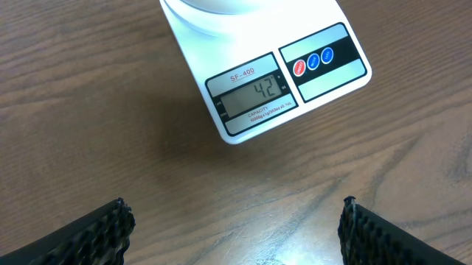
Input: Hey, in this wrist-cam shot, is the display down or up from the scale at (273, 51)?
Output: Down.
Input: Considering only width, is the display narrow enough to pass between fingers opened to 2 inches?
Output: Yep.
